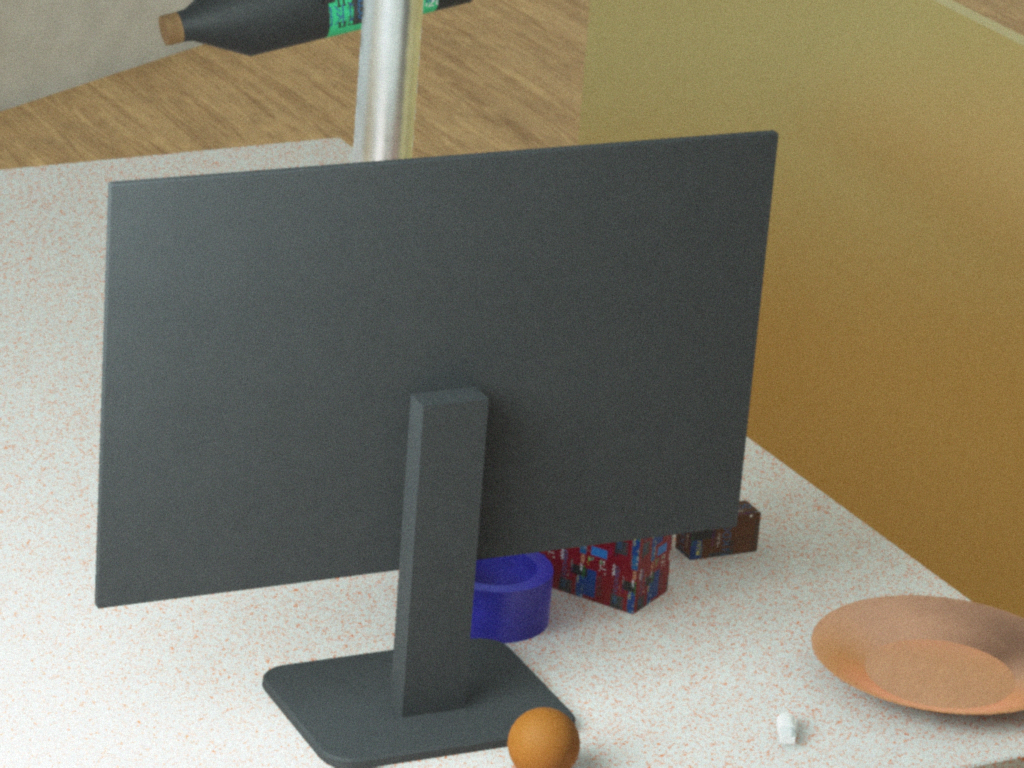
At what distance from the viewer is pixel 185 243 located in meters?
2.673

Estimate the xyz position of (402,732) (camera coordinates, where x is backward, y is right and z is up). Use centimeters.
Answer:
(-286.2, -8.7, -27.6)

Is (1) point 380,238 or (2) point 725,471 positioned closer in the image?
(1) point 380,238

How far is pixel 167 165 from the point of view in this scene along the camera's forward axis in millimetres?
4104

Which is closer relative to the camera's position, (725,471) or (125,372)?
(125,372)

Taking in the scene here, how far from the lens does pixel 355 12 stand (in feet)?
11.609

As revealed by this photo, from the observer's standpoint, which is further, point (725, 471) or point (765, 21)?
point (765, 21)

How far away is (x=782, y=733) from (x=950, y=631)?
0.872ft

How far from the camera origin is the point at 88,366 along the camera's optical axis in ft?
11.606

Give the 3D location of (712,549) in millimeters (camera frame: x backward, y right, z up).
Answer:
(-3229, 179, -148)

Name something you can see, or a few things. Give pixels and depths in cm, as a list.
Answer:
- monitor (423, 395): 280.2 cm
- ball (543, 740): 279.4 cm

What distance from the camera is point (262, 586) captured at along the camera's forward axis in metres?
2.814

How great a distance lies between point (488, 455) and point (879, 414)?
1114 millimetres

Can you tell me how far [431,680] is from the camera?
113.50 inches

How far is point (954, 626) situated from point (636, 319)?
455 mm

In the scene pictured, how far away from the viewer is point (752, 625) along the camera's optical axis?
3.110 m

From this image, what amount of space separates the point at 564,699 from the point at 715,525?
190mm

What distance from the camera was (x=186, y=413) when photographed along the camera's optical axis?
2727mm
